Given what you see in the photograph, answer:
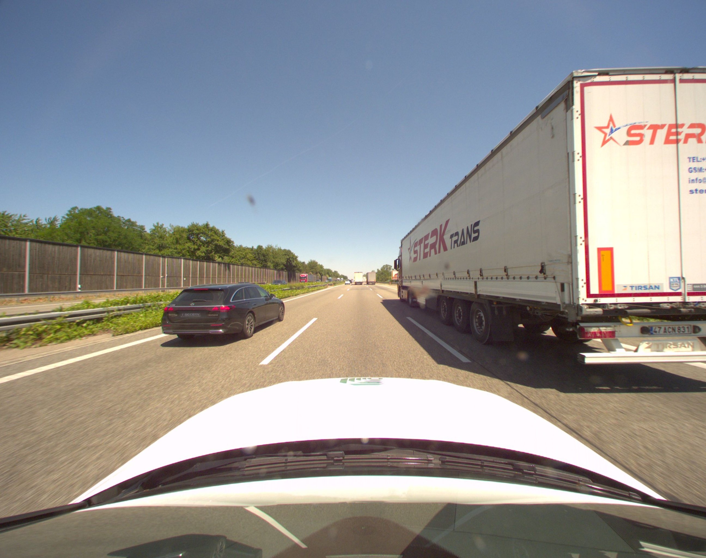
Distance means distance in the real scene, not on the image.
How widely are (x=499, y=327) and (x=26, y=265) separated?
3571 centimetres

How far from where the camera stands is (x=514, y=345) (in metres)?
4.81

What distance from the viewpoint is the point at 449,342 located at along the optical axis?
6.19 meters

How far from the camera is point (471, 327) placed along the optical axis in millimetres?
6635

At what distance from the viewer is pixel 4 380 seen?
4.25 meters

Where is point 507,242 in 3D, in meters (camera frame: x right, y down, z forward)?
(2.69, -0.61, 4.77)

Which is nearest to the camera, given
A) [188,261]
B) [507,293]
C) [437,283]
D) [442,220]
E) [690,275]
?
[690,275]

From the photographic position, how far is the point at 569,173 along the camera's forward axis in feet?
10.9

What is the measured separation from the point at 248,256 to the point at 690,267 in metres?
77.0

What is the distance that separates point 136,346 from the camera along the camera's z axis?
157 inches

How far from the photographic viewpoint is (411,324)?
884 cm

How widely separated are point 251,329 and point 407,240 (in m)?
9.93

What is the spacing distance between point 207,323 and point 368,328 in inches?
181

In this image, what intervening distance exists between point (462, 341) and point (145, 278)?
42246 millimetres

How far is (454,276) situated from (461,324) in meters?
1.34

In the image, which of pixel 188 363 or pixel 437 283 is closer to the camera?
pixel 188 363

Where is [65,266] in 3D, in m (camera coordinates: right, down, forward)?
(-28.32, -1.06, 25.59)

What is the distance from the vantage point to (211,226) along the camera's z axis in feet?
172

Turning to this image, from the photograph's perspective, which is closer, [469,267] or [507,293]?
[507,293]

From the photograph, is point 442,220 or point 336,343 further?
point 442,220

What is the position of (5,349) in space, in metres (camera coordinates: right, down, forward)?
(-8.23, 1.66, 6.17)

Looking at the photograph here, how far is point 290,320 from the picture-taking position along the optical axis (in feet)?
33.3

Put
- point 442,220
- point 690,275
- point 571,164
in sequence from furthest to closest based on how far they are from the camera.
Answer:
point 442,220 > point 571,164 > point 690,275
